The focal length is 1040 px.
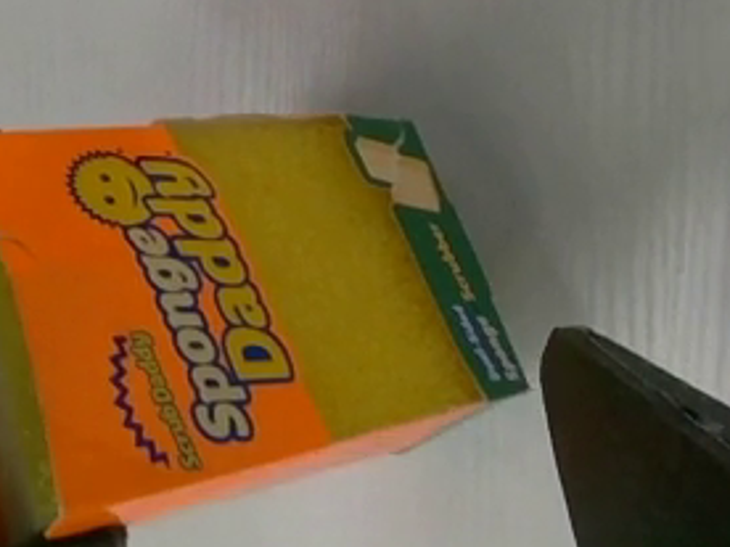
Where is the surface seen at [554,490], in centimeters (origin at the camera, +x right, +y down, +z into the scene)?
(4.6, 5.4, 26.7)

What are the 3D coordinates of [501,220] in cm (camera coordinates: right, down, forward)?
(3.3, -1.3, 26.1)

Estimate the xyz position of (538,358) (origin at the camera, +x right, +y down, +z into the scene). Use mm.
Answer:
(42, 21, 263)

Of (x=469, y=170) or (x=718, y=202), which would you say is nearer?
(x=718, y=202)

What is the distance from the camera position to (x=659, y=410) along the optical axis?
0.365ft

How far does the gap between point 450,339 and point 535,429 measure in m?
0.054

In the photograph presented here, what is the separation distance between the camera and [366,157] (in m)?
0.241

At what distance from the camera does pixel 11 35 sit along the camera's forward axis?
1.059 feet

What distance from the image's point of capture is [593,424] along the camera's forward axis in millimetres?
132

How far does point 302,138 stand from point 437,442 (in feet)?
0.314

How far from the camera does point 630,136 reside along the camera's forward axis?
24.3 centimetres

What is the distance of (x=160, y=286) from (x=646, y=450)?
97 mm

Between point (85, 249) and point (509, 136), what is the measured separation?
0.118m

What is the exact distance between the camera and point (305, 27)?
275 mm

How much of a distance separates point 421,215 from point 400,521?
93 mm

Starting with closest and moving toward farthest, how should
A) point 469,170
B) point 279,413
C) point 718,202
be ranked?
point 279,413
point 718,202
point 469,170

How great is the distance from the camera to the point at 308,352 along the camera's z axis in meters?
0.198

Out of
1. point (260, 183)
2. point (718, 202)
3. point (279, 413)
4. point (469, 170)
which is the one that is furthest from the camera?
point (469, 170)

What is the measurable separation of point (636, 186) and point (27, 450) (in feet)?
0.491

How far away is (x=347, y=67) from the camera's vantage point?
272mm

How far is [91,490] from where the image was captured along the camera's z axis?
0.525ft

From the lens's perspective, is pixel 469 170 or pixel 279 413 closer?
pixel 279 413
